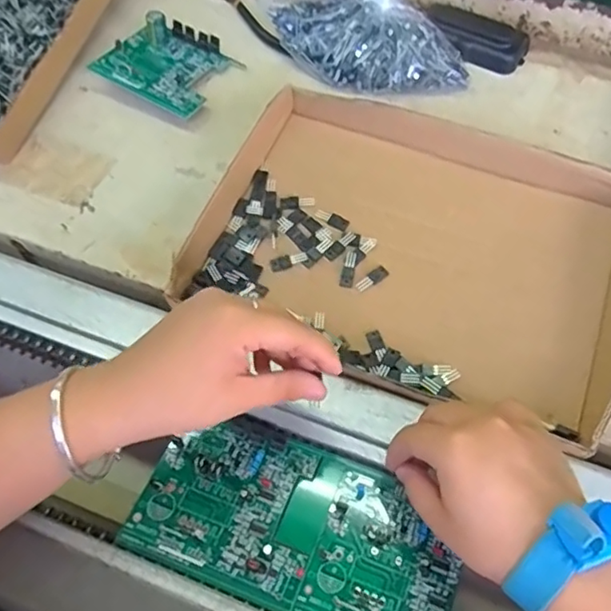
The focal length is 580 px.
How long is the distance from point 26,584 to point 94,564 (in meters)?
0.04

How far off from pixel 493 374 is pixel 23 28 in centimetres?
53.9

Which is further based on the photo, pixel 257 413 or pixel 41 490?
pixel 257 413

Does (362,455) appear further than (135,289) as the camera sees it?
No

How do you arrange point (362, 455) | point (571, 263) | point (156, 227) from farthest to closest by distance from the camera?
point (156, 227) > point (571, 263) > point (362, 455)

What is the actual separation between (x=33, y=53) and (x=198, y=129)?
6.90 inches

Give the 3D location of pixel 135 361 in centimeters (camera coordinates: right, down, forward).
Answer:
(-8.5, 2.8, 29.7)

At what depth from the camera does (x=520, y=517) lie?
25.8 cm

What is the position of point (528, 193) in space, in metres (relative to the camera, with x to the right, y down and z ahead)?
(0.183, -0.092, 0.461)

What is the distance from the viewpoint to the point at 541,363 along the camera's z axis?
0.41 metres

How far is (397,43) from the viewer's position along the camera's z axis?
530mm

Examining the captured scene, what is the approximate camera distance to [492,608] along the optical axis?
0.42 metres

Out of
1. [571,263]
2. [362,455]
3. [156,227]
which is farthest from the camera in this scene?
[156,227]

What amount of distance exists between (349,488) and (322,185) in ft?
0.81

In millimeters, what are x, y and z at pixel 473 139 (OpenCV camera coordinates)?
(139, -138, 468)

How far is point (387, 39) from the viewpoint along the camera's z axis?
53.0 cm

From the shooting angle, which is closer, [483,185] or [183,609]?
[183,609]

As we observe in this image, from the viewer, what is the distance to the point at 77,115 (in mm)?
556

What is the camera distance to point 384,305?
43.4 centimetres

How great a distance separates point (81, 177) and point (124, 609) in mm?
349

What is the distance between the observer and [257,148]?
1.578ft

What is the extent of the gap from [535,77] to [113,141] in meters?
0.41

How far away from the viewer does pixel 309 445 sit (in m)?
0.38
